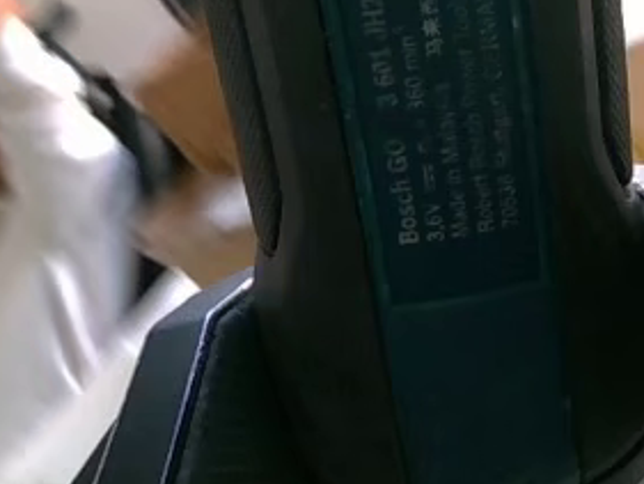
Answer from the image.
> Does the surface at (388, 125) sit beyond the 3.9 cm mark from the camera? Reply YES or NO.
YES
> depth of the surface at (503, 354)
7.4 cm
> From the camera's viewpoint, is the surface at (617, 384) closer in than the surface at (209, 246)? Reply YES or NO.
YES
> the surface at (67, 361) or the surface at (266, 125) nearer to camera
the surface at (266, 125)
